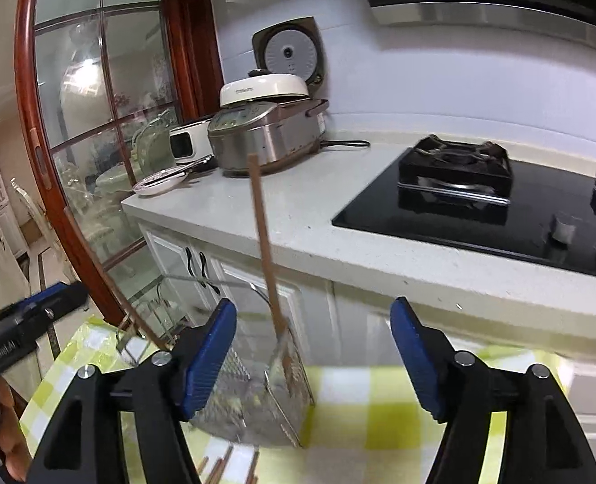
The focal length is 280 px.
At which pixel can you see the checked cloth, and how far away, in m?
(393,423), 0.236 m

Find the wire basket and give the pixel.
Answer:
(249, 391)

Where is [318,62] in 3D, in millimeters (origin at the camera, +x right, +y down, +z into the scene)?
(55, -553, 730)

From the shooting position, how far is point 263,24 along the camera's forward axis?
80.0cm

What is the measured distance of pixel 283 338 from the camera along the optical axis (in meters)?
0.19

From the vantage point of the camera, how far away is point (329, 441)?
23.4 cm

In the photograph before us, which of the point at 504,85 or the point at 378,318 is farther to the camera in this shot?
the point at 504,85

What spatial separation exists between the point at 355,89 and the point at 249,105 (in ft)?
1.21

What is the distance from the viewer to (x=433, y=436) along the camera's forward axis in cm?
20.9

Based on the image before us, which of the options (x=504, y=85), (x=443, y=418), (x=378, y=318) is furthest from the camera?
(x=504, y=85)

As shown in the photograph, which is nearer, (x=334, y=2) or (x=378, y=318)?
(x=378, y=318)

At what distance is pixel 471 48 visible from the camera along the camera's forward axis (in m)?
0.50

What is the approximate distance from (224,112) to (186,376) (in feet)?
2.36

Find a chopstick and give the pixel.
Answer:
(264,247)

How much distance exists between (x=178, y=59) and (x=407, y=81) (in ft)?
3.07

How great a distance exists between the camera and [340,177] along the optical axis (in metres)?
0.59

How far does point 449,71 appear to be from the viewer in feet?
1.88

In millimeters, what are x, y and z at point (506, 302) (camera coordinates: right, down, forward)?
(218, 66, 228)

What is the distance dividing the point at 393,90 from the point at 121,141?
3.292ft

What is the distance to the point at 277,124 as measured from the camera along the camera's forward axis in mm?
634
